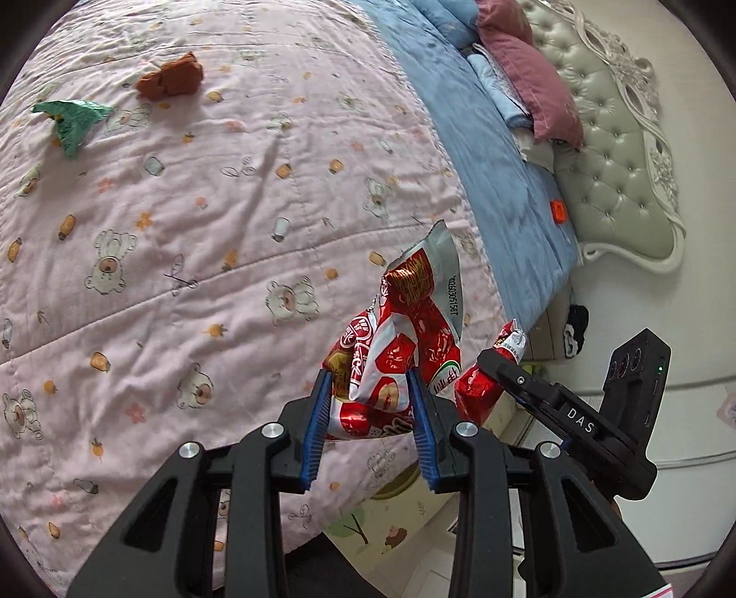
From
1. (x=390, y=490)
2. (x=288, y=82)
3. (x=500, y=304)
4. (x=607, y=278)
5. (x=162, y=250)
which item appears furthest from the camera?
(x=607, y=278)

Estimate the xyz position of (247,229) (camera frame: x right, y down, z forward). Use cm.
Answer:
(-11.8, -7.6, 24.9)

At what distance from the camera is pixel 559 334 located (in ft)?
3.974

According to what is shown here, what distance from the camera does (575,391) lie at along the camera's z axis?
1.489m

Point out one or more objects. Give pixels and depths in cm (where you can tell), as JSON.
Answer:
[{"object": "patterned floor mat", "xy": [387, 511], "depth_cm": 91.7}, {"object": "green wrapper", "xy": [71, 122]}, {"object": "pink quilt", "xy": [193, 221], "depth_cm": 21.6}, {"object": "tufted headboard", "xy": [612, 152]}, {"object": "crumpled red-and-white snack wrapper", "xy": [405, 336], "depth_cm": 11.2}]

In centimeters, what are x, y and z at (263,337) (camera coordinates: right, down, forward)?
(-9.7, 2.8, 24.7)

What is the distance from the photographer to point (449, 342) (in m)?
0.127

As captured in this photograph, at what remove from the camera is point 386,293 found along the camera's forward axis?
0.109 m

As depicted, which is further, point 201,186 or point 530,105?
point 530,105

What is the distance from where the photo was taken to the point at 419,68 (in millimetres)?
536

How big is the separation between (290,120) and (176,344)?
0.948ft

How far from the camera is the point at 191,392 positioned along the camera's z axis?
0.200 metres

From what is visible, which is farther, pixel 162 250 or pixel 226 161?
pixel 226 161

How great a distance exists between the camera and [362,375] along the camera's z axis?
10.6 centimetres

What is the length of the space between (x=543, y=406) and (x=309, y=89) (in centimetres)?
45.4

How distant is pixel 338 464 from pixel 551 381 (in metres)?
1.890

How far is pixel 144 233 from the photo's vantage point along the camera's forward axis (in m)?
0.185

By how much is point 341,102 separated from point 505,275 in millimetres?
478
